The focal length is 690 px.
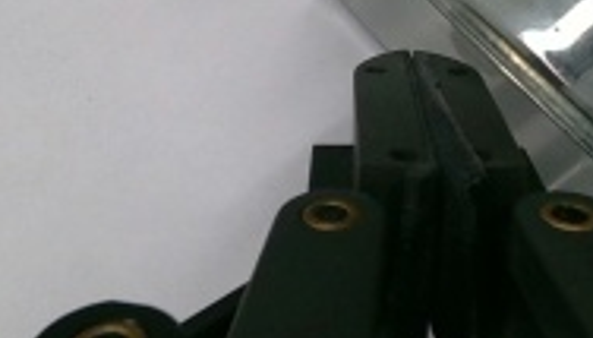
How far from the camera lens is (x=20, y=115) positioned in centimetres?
16.4

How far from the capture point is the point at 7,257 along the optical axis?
151 millimetres

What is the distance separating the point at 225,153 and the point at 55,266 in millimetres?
41

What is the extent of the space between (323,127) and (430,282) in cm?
6.2

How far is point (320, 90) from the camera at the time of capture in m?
0.14

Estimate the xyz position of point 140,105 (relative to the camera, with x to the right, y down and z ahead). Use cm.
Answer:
(-3.4, -1.4, 15.5)

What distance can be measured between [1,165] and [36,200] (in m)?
0.01

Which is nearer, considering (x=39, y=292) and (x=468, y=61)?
(x=468, y=61)

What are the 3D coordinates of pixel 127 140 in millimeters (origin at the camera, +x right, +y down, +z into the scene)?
(-36, -7, 153)

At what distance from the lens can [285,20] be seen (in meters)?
0.15

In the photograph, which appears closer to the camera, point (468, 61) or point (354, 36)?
point (468, 61)

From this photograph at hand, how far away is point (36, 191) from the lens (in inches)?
6.11

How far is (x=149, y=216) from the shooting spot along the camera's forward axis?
0.473ft

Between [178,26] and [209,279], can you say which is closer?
[209,279]

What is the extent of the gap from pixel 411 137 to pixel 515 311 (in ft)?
0.08

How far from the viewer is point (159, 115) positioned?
6.01 inches

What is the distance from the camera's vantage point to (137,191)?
0.15 m

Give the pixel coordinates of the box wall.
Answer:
[471, 33]
